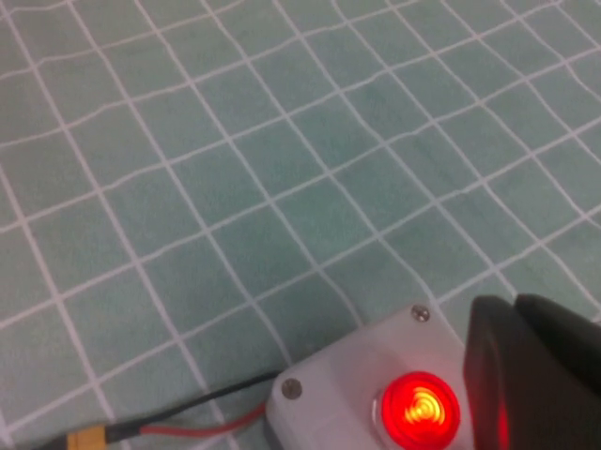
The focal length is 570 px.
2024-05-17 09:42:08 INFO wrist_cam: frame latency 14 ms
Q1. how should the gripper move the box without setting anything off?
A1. Grip it by the sides of the housing, keep off the button on top, and don't tug the wires.

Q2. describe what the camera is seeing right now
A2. A green surface with a pale grid pattern, with a light grey box holding a lit red button at the bottom, some wiring to its left and a dark gripper part at the lower right.

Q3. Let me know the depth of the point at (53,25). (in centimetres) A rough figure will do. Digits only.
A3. 35

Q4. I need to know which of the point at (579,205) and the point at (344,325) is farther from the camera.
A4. point at (579,205)

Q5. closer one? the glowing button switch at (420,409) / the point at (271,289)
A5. glowing button switch at (420,409)

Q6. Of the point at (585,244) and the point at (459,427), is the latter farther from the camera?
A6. no

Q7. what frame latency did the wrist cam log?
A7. The log shows a frame latency of 14 ms.

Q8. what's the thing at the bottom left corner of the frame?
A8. It's a yellow-orange connector with black and red wires running from it.

